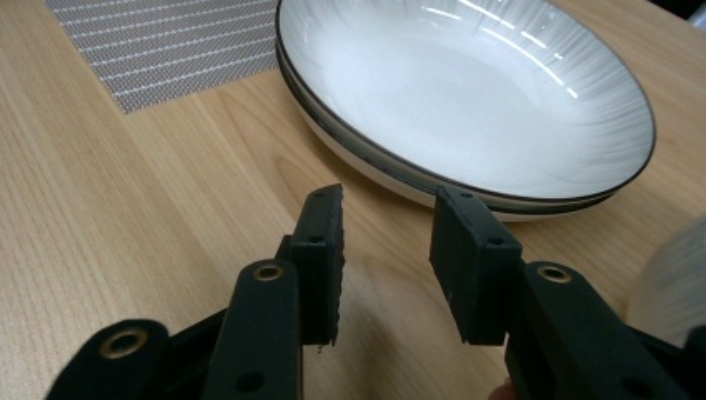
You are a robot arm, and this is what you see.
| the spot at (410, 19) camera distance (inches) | 9 |
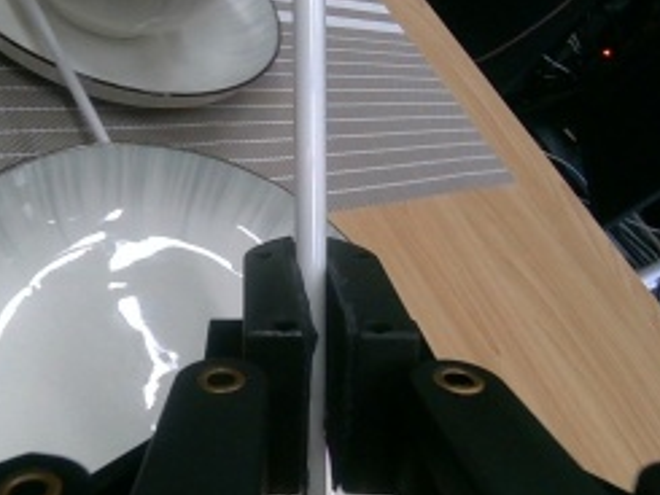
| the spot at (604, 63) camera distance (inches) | 73 |
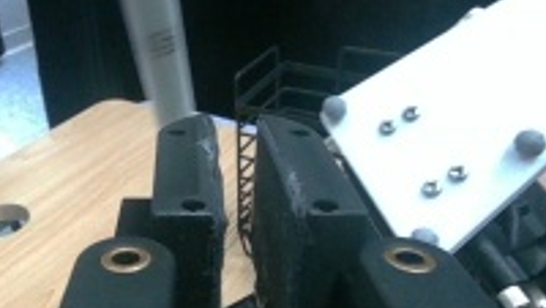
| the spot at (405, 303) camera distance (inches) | 3 |
